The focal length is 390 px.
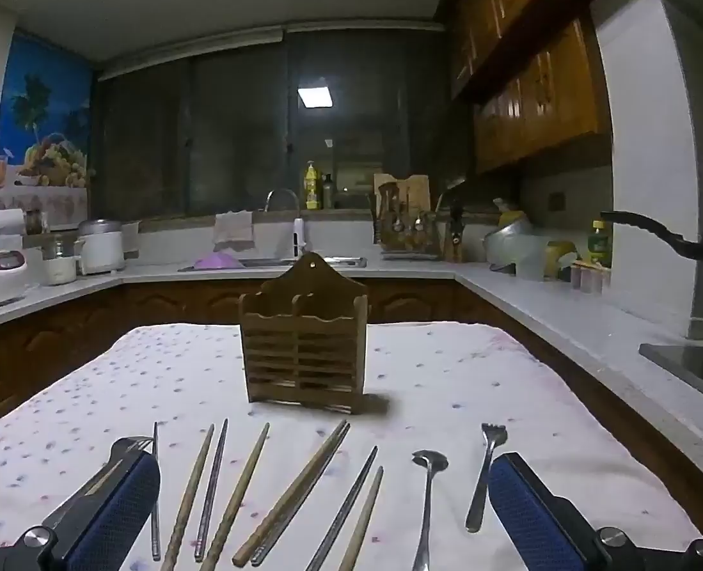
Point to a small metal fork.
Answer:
(484, 476)

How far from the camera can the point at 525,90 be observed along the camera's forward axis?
1268 mm

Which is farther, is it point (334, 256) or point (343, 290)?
point (334, 256)

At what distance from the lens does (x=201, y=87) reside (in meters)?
2.137

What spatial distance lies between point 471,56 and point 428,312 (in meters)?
1.201

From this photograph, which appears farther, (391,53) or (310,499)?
(391,53)

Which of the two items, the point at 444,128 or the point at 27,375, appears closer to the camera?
the point at 27,375

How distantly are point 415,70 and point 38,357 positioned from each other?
2.328 meters

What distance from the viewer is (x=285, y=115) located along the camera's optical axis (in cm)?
213.9

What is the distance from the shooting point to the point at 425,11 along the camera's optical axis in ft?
6.136

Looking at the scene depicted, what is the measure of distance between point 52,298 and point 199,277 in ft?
1.992

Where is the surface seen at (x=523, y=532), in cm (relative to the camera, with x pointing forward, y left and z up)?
(7.6, -4.4, -5.9)

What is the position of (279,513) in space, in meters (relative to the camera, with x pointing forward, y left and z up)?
(0.268, 0.055, -0.178)

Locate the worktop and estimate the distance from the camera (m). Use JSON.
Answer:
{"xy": [442, 361], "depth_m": 0.623}

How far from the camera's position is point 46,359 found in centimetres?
104.5

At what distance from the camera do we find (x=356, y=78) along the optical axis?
209.9cm

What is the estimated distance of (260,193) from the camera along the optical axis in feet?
7.156

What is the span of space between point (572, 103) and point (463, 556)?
3.892 feet

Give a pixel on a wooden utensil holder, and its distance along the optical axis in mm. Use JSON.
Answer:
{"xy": [305, 348], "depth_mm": 454}

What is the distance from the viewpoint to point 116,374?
0.546 meters

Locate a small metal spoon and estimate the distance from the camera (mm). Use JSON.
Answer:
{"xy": [425, 521], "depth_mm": 261}

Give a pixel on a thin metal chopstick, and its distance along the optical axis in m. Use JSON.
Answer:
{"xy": [157, 528], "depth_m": 0.233}
